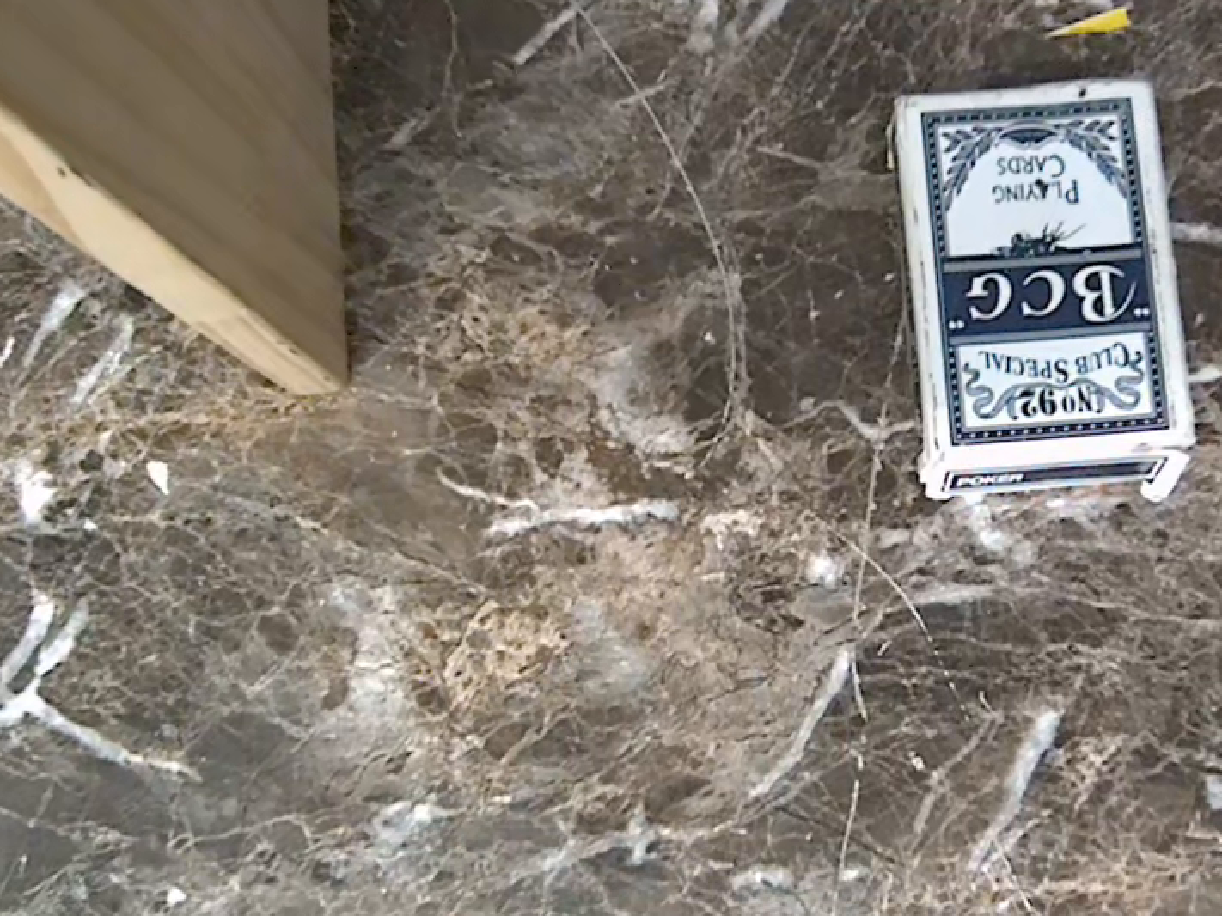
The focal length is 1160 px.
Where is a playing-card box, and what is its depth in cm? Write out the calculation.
Pixel: (1037, 179)
Edges: (1030, 89), (1059, 485)
Size in the image = sqrt((1059 - 1030)**2 + (485 - 89)**2) = 397 px
True size ~ 9.4 cm
Depth = focal length * true size / size in the image = 1160 * 9.4 / 397 = 27.5 cm
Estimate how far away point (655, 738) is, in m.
0.287
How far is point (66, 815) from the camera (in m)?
0.281
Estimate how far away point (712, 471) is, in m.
0.297
